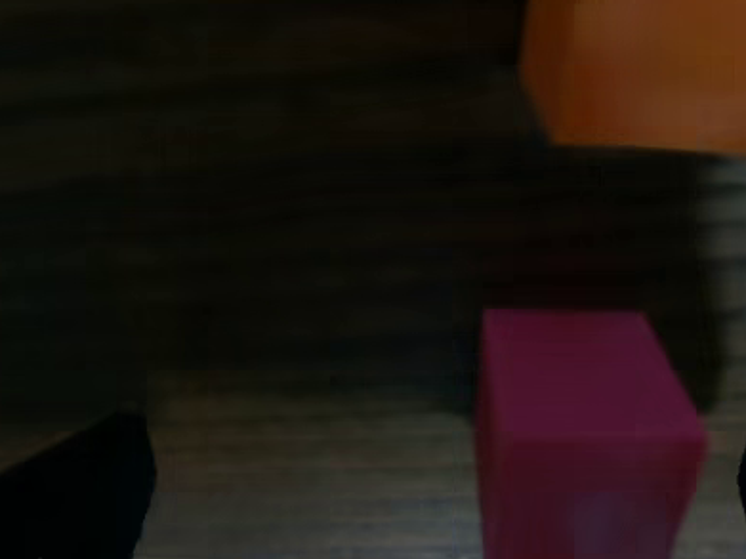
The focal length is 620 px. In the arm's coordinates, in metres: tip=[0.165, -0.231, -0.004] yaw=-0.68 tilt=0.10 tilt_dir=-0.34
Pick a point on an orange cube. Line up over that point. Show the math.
Orange cube: pixel (710, 6)
Spot straight below the gripper: (438, 408)
Offset right in the image ≈ 0.022 m
Offset up in the image ≈ 0.068 m
Image right, in the arm's axes = (cos(yaw), sin(yaw)) = (cos(-0.68), sin(-0.68)) = (0.778, -0.629)
Image up, in the arm's axes = (-sin(yaw), cos(yaw)) = (0.629, 0.778)
Move = offset right × image right + offset up × image up = 0.022 × (0.778, -0.629) + 0.068 × (0.629, 0.778) = (0.060, 0.039) m
New position = tip + move = (0.165, -0.231) + (0.060, 0.039) = (0.225, -0.192) m
Length of the move = √(0.060² + 0.039²) = 0.072 m
Lined up to begin with (within 0.02 m)? 0.072 ≥ 0.02, so no
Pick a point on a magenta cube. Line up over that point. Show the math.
Magenta cube: pixel (584, 435)
Spot straight below the gripper: (438, 408)
Offset right in the image ≈ 0.016 m
Offset up in the image ≈ 0.020 m (measured in the arm's xy plane; from this camera angle, the point appears below the landing spot)
Image right, in the arm's axes = (cos(yaw), sin(yaw)) = (cos(-0.68), sin(-0.68)) = (0.778, -0.629)
Image up, in the arm's axes = (-sin(yaw), cos(yaw)) = (0.629, 0.778)
Move = offset right × image right + offset up × image up = 0.016 × (0.778, -0.629) + 0.020 × (0.629, 0.778) = (0.025, 0.005) m
New position = tip + move = (0.165, -0.231) + (0.025, 0.005) = (0.190, -0.226) m
Length of the move = √(0.025² + 0.005²) = 0.025 m
Lined up to begin with (within 0.02 m)? 0.025 ≥ 0.02, so no
